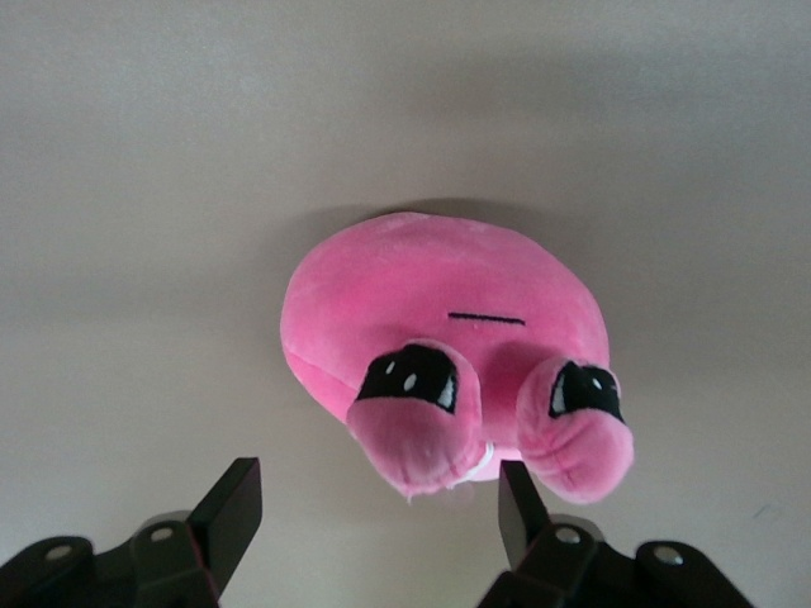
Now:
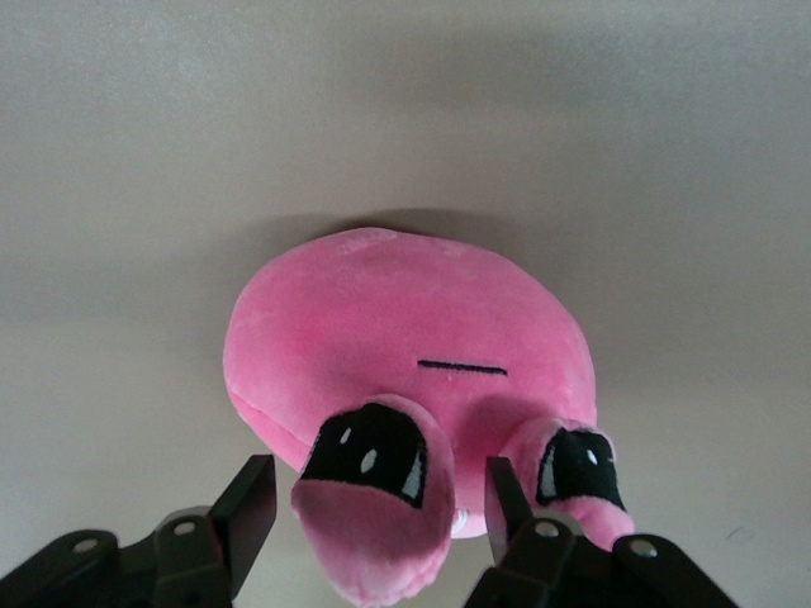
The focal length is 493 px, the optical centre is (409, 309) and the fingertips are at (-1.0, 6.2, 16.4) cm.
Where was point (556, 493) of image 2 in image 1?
[565, 408]
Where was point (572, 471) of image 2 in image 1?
[578, 392]
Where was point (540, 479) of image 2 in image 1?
[552, 399]
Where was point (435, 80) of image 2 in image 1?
[459, 88]
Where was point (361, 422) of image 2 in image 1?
[402, 357]
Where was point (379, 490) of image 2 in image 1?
[420, 400]
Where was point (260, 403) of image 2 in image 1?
[314, 358]
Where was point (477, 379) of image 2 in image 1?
[498, 327]
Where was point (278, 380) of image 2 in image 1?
[330, 336]
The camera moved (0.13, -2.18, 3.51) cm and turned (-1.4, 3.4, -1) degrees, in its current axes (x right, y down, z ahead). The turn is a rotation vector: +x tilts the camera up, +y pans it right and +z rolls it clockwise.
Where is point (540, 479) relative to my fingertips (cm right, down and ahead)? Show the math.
Same point in image 1: (552, 399)
Lens distortion: small
Corrected for the turn = (552, 399) rotated by (1.4, -3.4, 1) degrees = (519, 388)
Disparity in y = 388 − 479 = -91 px
Pixels from centre = 388 − 309 = 79 px
Depth = (focal length × move down − pixels from centre × move ahead) ÷ disparity = (493 × (-2.18) − 79 × 3.51) ÷ (-91) = (-1074.74 − 277.29) ÷ (-91) = -1352.03 ÷ (-91) = 14.9 cm
Right of the camera = (x − centre x) × depth ÷ focal length = (540 − 409) × 14.9 ÷ 493 = 4.0 cm
Down from the camera = (y − centre y) × depth ÷ focal length = (479 − 309) × 14.9 ÷ 493 = 5.1 cm
From the fingertips = (right, down, depth) − fingertips = (4.0, 5.1, 14.9) − (-1.0, 6.2, 16.4) = (5.0, -1.1, -1.5) cm
Between the fingers? no
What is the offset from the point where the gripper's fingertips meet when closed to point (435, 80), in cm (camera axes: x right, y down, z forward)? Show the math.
Same point in image 1: (459, 88)
Lens distortion: small
Corrected for the turn = (459, 88) rotated by (1.4, -3.4, 1) degrees = (434, 75)
Disparity in y = 75 − 80 = -5 px, too small to triangulate
Depth ≈ 25.6 cm
Right of the camera = (x − centre x) × depth ÷ focal length = (435 − 409) × 25.6 ÷ 493 = 1.4 cm
Down from the camera = (y − centre y) × depth ÷ focal length = (80 − 309) × 25.6 ÷ 493 = -11.9 cm
From the fingertips = (right, down, depth) − fingertips = (1.4, -11.9, 25.6) − (-1.0, 6.2, 16.4) = (2.4, -18.1, 9.2) cm
Between the fingers? no
